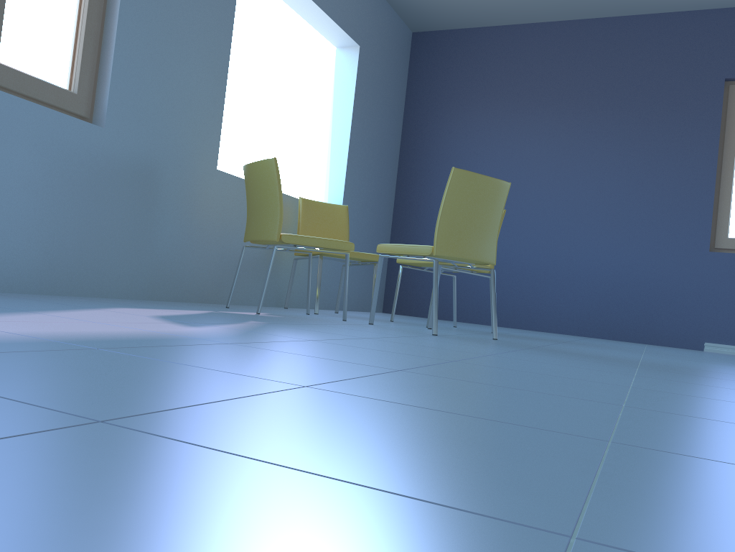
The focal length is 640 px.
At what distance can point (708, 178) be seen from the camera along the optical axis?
4.61 metres

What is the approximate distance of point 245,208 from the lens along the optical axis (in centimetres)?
362

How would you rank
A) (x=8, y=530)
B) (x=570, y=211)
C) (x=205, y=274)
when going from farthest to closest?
(x=570, y=211) → (x=205, y=274) → (x=8, y=530)

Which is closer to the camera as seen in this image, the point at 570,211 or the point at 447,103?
the point at 570,211

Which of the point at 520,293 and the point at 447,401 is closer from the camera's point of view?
the point at 447,401

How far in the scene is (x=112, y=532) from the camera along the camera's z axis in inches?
12.5

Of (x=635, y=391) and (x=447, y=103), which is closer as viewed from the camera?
(x=635, y=391)

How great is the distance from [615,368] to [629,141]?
3.49m

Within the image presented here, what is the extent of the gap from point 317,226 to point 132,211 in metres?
1.33

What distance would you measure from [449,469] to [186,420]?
245 millimetres

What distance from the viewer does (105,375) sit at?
0.78 meters

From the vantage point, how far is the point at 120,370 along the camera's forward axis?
32.7 inches

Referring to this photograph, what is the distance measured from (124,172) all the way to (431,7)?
10.8 feet

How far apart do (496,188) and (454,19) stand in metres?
3.10

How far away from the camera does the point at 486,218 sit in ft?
9.11

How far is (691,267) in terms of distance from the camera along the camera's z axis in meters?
4.61

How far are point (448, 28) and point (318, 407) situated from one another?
5342mm

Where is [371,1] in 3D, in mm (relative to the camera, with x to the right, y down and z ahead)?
(30, -2092, 4862)

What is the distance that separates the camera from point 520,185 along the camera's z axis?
5162 mm

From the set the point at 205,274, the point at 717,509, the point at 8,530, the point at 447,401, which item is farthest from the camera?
the point at 205,274

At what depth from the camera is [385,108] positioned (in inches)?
207

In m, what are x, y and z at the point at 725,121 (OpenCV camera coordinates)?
(2.61, -1.13, 4.65)

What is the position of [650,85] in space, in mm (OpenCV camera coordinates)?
(2142, -1436, 4814)
